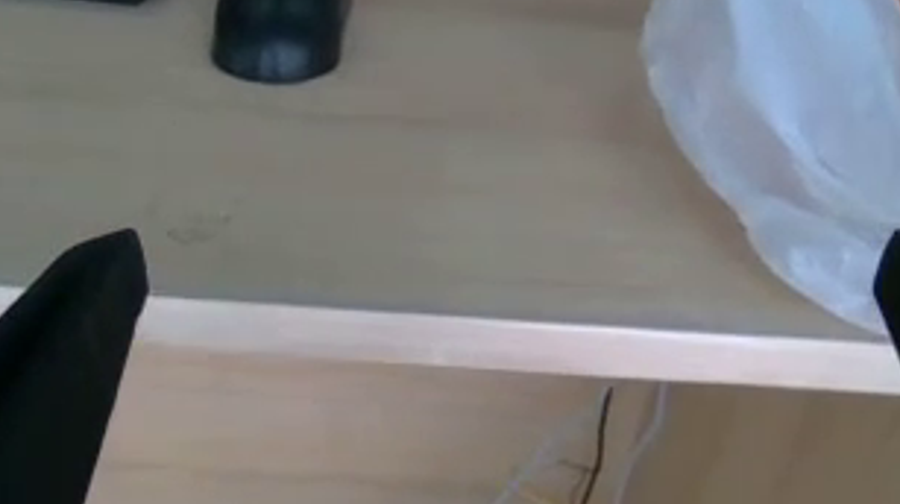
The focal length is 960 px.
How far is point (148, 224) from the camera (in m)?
0.289
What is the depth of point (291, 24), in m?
0.362
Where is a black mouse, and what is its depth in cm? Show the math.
Pixel: (282, 13)
Edges: (217, 9), (344, 30)
Span in pixels = sqrt((344 - 217)^2 + (30 - 9)^2) = 129 px
True span ≈ 4.9 cm
Distance from the camera = focal length * true span / span in pixels = 960 * 4.9 / 129 = 36.5 cm
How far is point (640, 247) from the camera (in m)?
0.301
